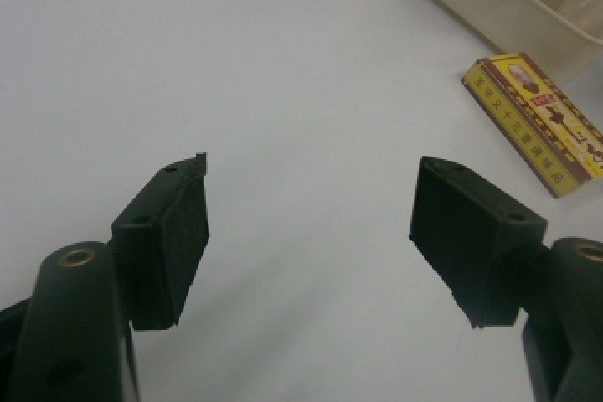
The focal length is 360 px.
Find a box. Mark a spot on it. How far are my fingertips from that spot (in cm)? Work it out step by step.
Where the fingertips would meet: at (304, 185), depth ≈ 10.8 cm
Box: at (563, 146), depth ≈ 25.4 cm
Ahead = object depth - fingertip depth = 25.4 - 10.8 = 14.6 cm
Right of the fingertips ≈ 19.0 cm
Down from the fingertips ≈ -3.4 cm
Total distance = √(ahead² + right² + down²) = √(14.6² + 19.0² + (-3.4)²) = 24.2 cm
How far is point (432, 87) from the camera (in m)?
0.290
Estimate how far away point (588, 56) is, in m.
0.292
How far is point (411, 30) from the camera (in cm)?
32.4
